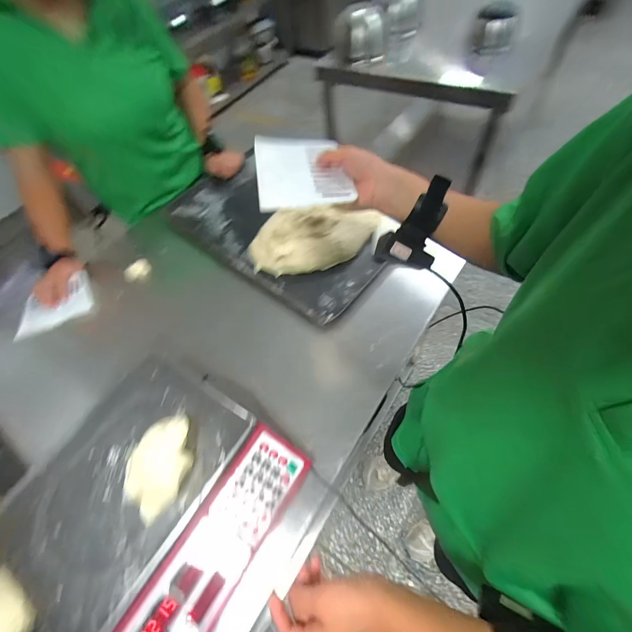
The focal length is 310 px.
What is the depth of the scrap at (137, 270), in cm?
74.6
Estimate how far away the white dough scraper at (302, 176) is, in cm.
40.7
